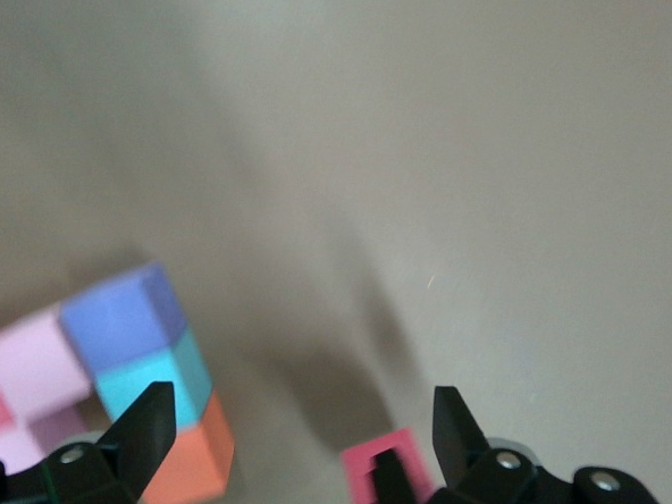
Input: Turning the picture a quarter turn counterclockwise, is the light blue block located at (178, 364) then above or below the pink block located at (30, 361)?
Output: above
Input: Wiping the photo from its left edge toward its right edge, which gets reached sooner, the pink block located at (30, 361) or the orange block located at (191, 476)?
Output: the pink block
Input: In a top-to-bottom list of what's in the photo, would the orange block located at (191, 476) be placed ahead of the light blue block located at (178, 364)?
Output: no
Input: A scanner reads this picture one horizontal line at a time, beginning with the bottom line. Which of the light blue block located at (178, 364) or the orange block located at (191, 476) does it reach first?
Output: the orange block
